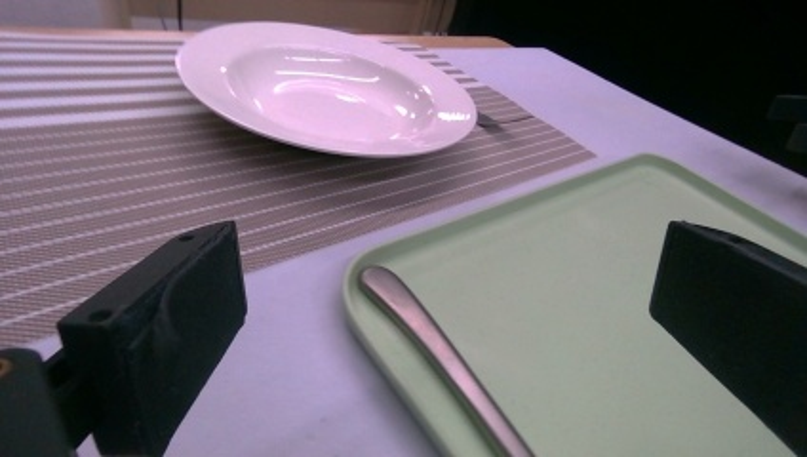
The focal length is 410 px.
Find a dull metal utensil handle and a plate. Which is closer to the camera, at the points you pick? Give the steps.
Dull metal utensil handle: pixel (385, 288), depth ≈ 19.4 cm
Plate: pixel (313, 84), depth ≈ 34.4 cm
Comparison: 19.4 < 34.4
Closer: dull metal utensil handle
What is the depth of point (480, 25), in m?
1.572
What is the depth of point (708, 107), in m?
0.975
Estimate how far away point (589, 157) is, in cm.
39.4
